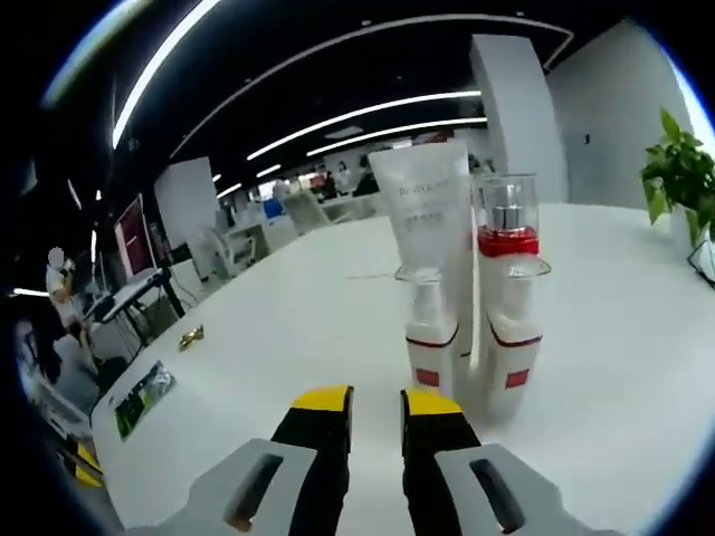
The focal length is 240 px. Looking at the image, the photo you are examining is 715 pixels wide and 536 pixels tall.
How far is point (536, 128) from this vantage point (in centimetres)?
164.4

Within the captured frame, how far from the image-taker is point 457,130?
3.93 metres

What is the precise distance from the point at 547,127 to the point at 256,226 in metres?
3.61

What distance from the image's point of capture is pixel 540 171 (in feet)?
6.08

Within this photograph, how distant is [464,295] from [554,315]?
0.574ft

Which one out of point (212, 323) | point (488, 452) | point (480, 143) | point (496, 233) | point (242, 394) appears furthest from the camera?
point (480, 143)

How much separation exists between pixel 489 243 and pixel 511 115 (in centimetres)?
267.6

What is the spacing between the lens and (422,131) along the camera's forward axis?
411.9 centimetres

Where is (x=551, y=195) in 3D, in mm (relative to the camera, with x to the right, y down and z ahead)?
(1956, -924, 1924)

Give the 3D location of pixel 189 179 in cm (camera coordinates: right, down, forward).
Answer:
(-336.1, -185.3, 305.9)

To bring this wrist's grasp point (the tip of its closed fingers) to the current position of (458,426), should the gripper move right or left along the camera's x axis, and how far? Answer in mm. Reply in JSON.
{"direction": "right", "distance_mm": 20}

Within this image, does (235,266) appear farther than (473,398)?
Yes

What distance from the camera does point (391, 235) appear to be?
0.68 m

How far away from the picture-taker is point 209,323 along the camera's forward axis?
403 mm

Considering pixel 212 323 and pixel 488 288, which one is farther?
pixel 212 323

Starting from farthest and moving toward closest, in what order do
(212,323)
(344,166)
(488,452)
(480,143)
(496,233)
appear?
(344,166), (480,143), (212,323), (496,233), (488,452)

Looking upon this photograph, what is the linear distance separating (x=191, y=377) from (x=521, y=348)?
1.272ft

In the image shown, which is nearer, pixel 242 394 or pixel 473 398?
pixel 473 398

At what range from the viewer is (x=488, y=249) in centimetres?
12.1

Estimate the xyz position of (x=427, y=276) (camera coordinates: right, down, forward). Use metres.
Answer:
(0.030, -0.002, 0.126)

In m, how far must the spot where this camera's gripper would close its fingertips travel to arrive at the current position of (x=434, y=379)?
0.03

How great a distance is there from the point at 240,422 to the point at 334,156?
5.42 m

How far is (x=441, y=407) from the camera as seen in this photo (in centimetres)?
8.4

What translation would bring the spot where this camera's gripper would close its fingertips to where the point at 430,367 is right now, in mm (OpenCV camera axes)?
(24, -2, 6)

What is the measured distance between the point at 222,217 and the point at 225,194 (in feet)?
6.20

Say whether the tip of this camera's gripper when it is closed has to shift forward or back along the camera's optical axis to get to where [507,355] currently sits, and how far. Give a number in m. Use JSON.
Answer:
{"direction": "back", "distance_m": 0.020}

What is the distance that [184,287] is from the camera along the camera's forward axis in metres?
1.45
